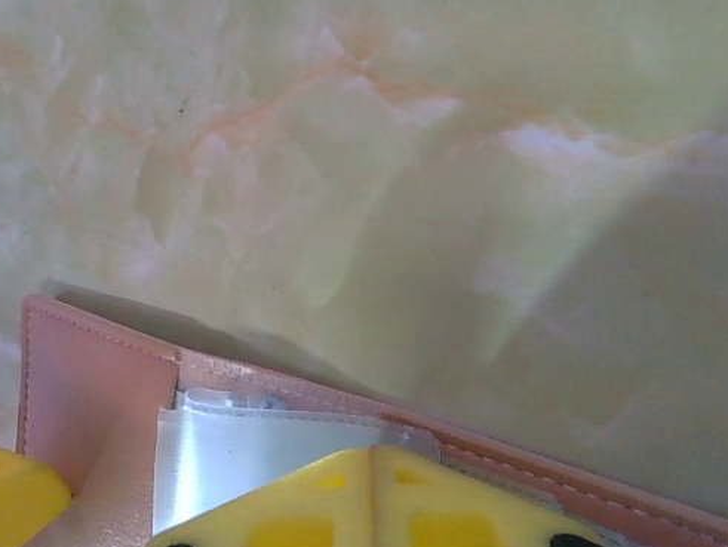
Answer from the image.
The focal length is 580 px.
(1) Is the card holder near (91, 384) nearer the camera than the spot at (366, 435) is?
Solution: no
(2) Tell me the distance from the viewpoint to the spot at (229, 476). Use a full sentence.
Solution: Measured from the camera, the spot at (229, 476) is 11.2 centimetres away.
(3) Estimate the real-world distance between the spot at (77, 175) and the spot at (272, 424). Use a full sentence.
Solution: The estimated distance from the spot at (272, 424) to the spot at (77, 175) is 8.1 centimetres.
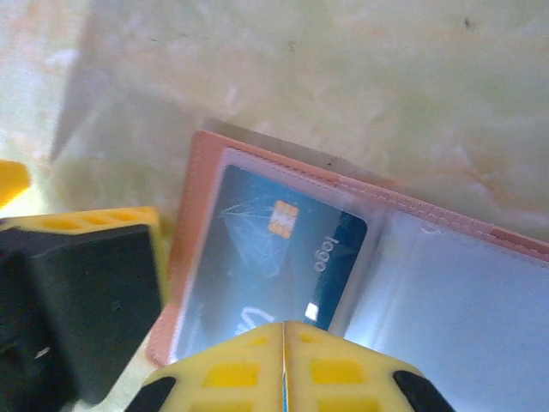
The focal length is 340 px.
(4) Is the card holder near (196, 193) nearer the camera than the teal-blue credit card near (274, 249) is?
Solution: no
(5) Tell me the distance from the viewpoint to the spot at (239, 22). Use a full sentence.
Solution: Measured from the camera, the spot at (239, 22) is 12.4 centimetres away.
(6) Estimate the real-world distance between the teal-blue credit card near (274, 249) and the spot at (81, 42). Use a full sentence.
Solution: The estimated distance from the spot at (81, 42) to the teal-blue credit card near (274, 249) is 14.7 centimetres.
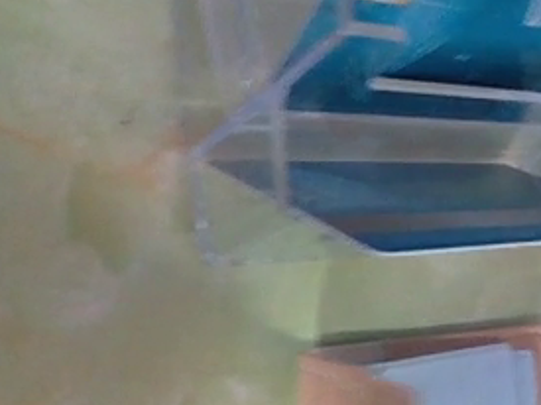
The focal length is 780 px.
(7) Tell me the distance from the viewpoint to the spot at (52, 48). Use a full sentence.
Solution: Measured from the camera, the spot at (52, 48) is 14.6 centimetres away.
(8) Estimate the real-world distance between the spot at (191, 113) and the spot at (239, 231). Use a full sentence.
Solution: The estimated distance from the spot at (239, 231) to the spot at (191, 113) is 2.5 centimetres.
